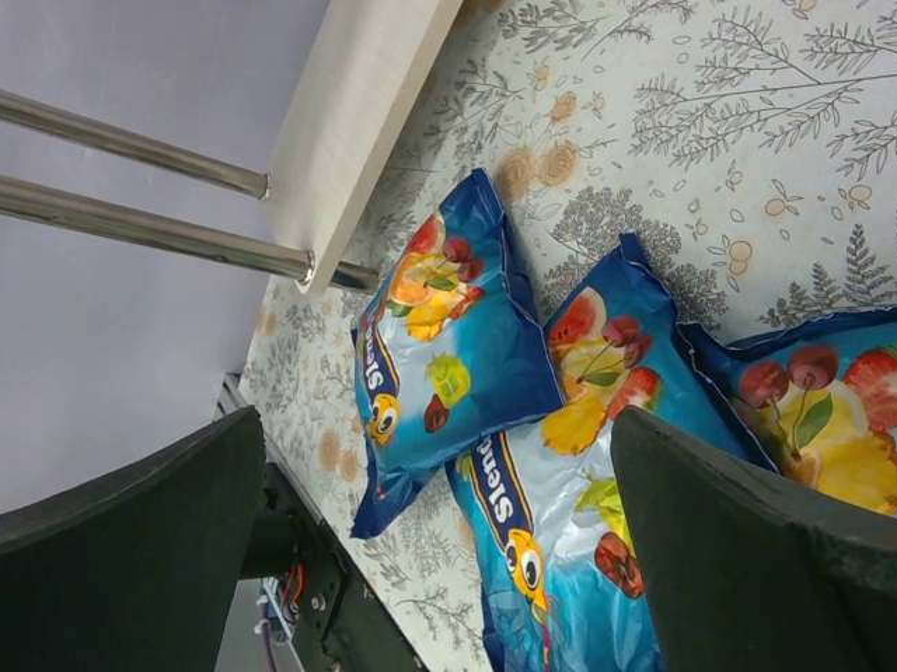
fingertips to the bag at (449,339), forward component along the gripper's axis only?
That'd be 16.6 cm.

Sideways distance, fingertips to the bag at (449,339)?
Probably 0.6 cm right.

